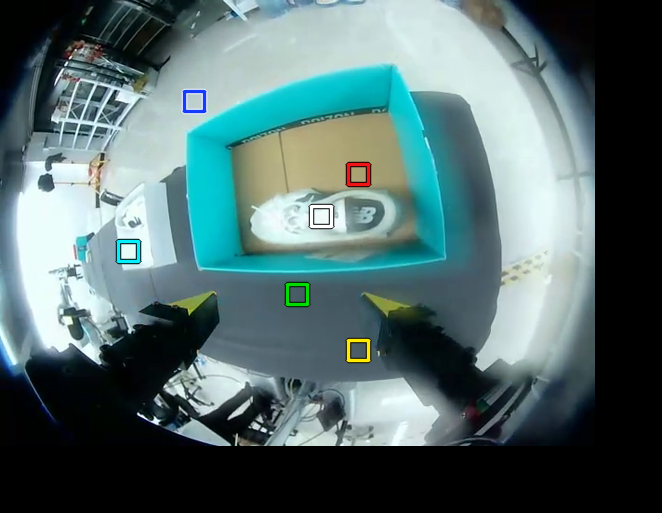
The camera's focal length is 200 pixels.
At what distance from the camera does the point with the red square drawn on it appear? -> 36.5 cm
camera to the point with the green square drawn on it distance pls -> 43.5 cm
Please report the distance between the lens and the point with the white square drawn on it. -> 31.1 cm
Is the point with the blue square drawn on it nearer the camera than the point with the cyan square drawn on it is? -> no
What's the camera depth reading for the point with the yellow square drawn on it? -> 38.5 cm
